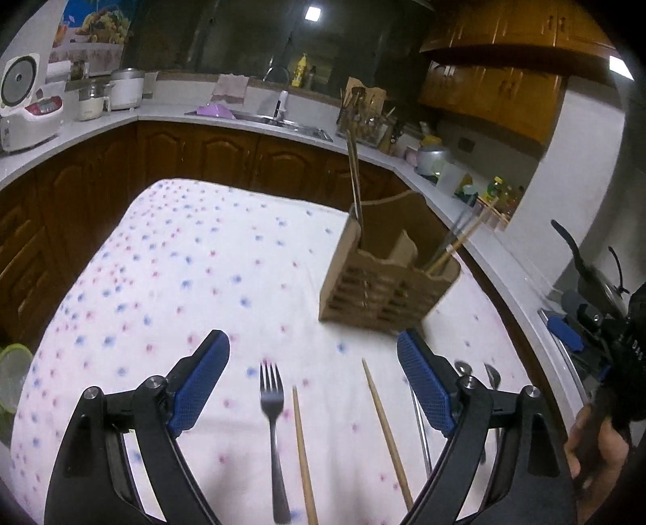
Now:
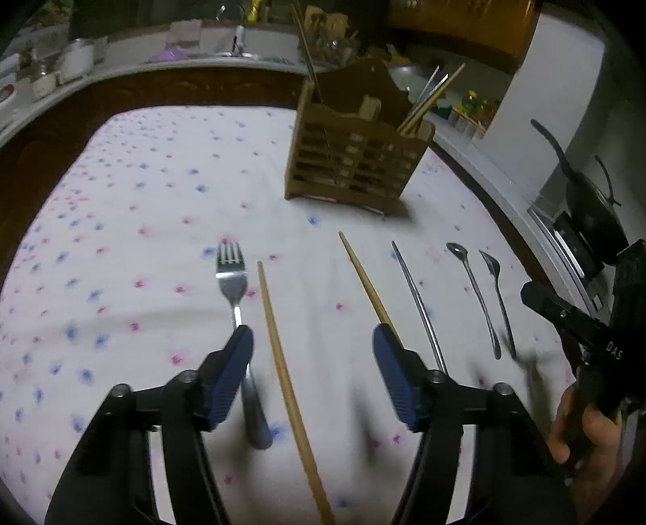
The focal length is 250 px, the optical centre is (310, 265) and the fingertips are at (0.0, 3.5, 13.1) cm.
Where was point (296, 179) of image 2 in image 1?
[331, 308]
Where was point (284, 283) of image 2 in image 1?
[313, 406]
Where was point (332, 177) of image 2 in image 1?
[363, 309]
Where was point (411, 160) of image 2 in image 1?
[434, 297]
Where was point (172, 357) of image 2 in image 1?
[219, 456]
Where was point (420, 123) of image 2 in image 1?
[447, 263]
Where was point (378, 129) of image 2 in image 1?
[411, 274]
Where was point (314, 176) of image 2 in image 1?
[347, 308]
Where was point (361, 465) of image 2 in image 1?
out of view
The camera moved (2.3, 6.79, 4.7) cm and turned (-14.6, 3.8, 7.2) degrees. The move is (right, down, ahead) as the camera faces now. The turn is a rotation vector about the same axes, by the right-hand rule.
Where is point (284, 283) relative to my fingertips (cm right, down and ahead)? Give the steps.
Same point in image 1: (313, 406)
Lens distortion: too large to triangulate
Depth ≈ 20.9 cm
Right of the camera = (x − centre x) × depth / focal length = (284 − 310) × 20.9 / 250 = -2.2 cm
Down from the camera = (y − centre y) × depth / focal length = (283 − 265) × 20.9 / 250 = 1.5 cm
Offset = (right, down, depth) − fingertips = (-2.2, 1.5, 20.9) − (0.0, 3.5, 13.1) = (-2.2, -2.0, 7.8) cm
Would the fingertips close on that exact spot? no
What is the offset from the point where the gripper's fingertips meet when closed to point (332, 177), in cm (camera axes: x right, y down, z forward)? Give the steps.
Same point in image 1: (363, 309)
Lens distortion: too large to triangulate
Depth ≈ 26.9 cm
Right of the camera ≈ 2.4 cm
Down from the camera ≈ -10.0 cm
Offset = (right, down, depth) − fingertips = (2.4, -10.0, 26.9) − (0.0, 3.5, 13.1) = (2.4, -13.5, 13.8) cm
Would the fingertips close on that exact spot? no
